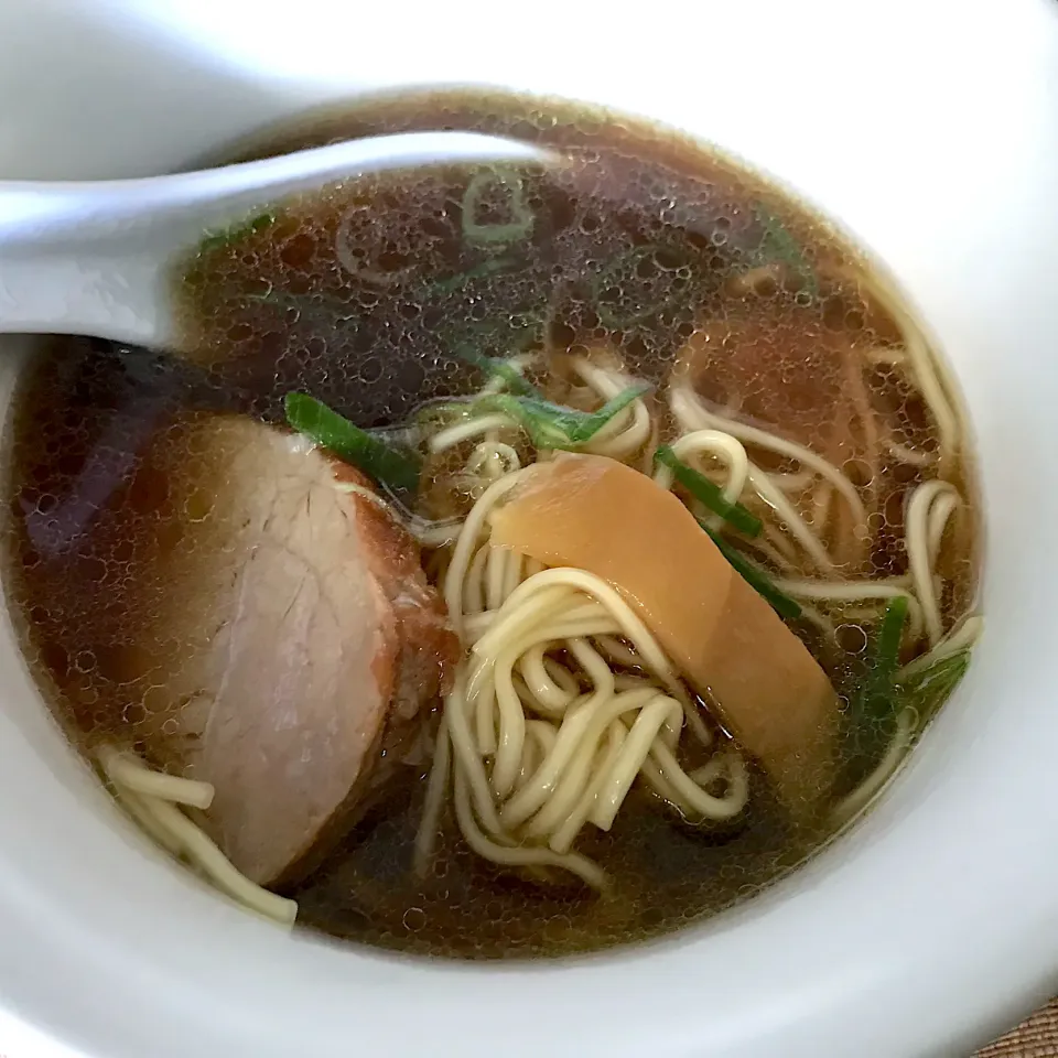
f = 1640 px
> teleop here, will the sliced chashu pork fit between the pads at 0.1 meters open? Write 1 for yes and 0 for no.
1
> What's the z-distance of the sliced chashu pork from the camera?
about 0.230 meters
